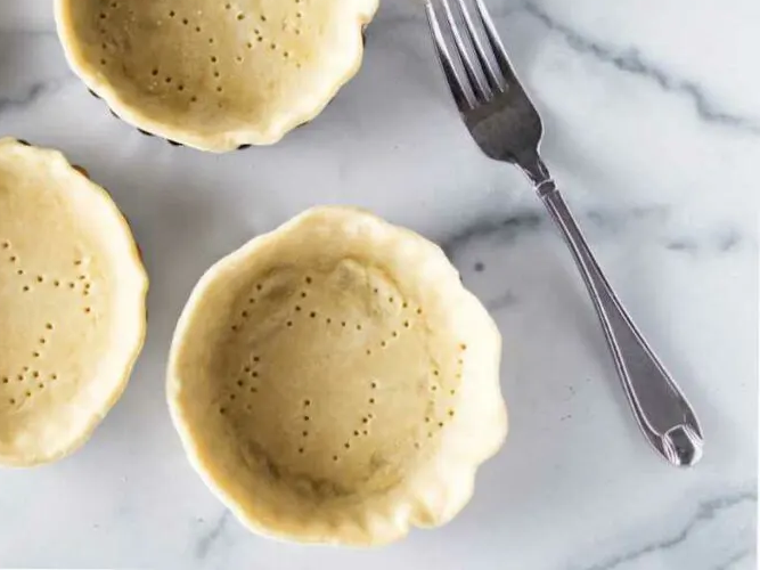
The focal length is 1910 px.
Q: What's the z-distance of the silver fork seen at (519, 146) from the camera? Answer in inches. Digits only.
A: 26.3
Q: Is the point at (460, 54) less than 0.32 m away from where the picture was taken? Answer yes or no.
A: No
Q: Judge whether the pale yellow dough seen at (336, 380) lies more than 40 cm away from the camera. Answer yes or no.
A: Yes
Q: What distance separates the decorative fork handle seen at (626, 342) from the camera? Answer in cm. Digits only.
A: 66.3
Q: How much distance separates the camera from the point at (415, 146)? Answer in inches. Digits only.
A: 26.6
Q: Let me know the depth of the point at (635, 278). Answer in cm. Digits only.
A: 68.1
